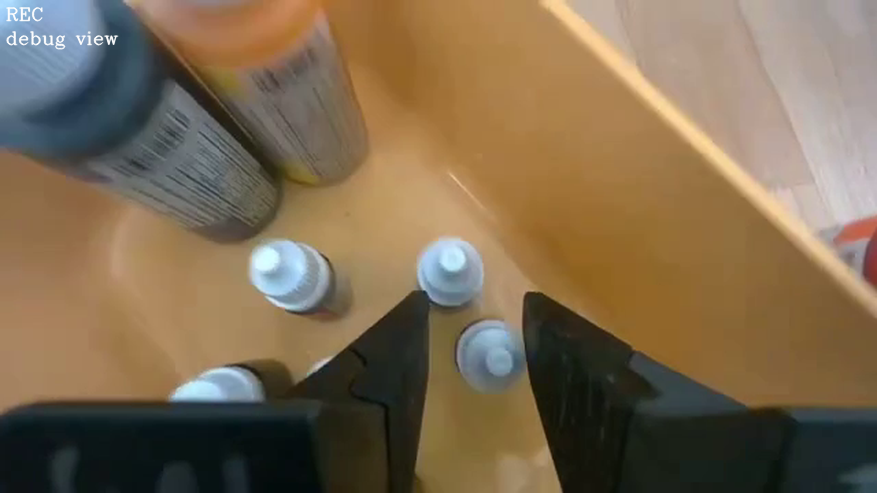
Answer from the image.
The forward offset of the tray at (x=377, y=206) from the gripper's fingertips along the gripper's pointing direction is 5.6 cm.
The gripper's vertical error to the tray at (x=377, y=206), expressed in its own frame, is 1.3 cm up.
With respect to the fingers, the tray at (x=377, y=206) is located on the left.
